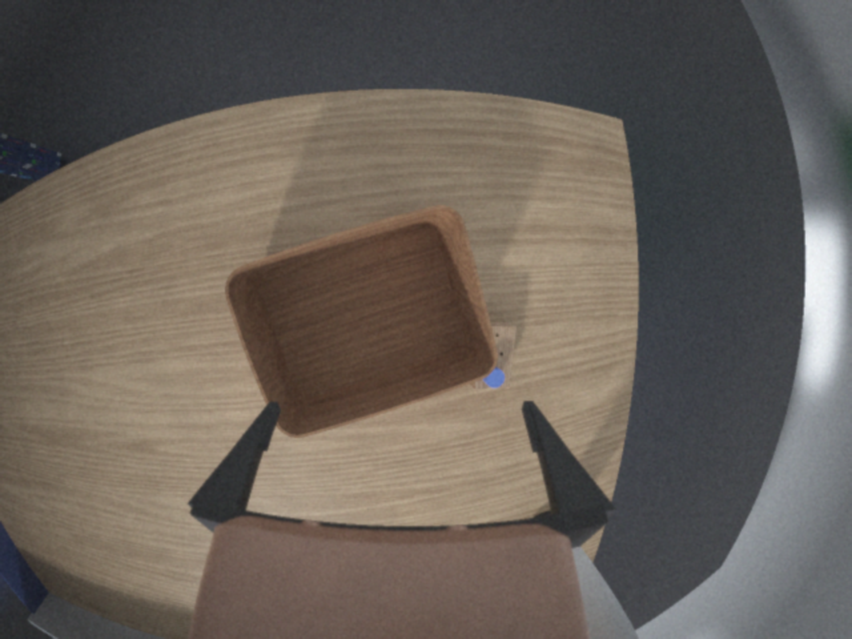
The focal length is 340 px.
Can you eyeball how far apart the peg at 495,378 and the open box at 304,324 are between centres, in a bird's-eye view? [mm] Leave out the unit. 177
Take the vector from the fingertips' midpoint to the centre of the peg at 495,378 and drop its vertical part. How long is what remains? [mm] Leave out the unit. 168
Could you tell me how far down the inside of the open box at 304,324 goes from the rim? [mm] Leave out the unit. 107
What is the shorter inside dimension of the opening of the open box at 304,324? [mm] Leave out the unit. 171
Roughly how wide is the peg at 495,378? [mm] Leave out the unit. 25
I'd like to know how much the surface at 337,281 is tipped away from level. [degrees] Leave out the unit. 0
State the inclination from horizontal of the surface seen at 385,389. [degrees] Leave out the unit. 90
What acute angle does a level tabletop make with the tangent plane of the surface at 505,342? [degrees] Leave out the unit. 1
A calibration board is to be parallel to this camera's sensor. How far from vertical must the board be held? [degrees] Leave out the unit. 76
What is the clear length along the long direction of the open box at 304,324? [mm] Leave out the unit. 230
